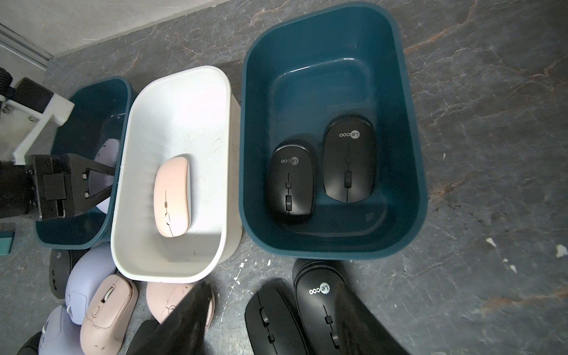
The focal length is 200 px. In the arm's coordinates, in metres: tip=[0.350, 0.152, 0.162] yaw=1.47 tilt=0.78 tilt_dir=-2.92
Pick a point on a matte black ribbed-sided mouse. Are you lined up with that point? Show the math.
Matte black ribbed-sided mouse: pixel (290, 168)
Going straight down, the gripper lands at: (309, 261)
Offset right in the picture ≈ -0.017 m
Offset up in the picture ≈ 0.095 m
Picture right, in the arm's axes = (cos(yaw), sin(yaw)) = (cos(1.47), sin(1.47)) = (0.101, 0.995)
Picture up, in the arm's axes = (-sin(yaw), cos(yaw)) = (-0.995, 0.101)
Move = offset right × picture right + offset up × picture up = -0.017 × (0.101, 0.995) + 0.095 × (-0.995, 0.101) = (-0.096, -0.007) m
Target = tip + move = (0.350, 0.152) + (-0.096, -0.007) = (0.254, 0.145) m
Distance to move = √((-0.096)² + (-0.007)²) = 0.096 m
Lined up (within 0.02 m)? 0.096 ≥ 0.02, so no
